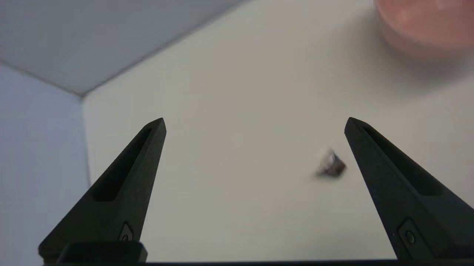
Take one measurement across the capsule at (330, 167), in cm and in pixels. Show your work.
Physical size ~ 2.9 cm
Edges: (321, 161), (341, 174)
Apparent size = sqrt((341 - 321)**2 + (174 - 161)**2) = 24 px
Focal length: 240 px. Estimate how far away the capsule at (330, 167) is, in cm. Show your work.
Distance from the camera = focal length * physical size / apparent size = 240 * 2.9 / 24 = 29.0 cm
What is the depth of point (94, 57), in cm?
41.7
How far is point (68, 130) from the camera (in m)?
0.424
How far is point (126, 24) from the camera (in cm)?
38.0
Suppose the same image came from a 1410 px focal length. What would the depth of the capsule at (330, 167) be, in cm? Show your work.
Distance from the camera = focal length * physical size / apparent size = 1410 * 2.9 / 24 = 170.4 cm
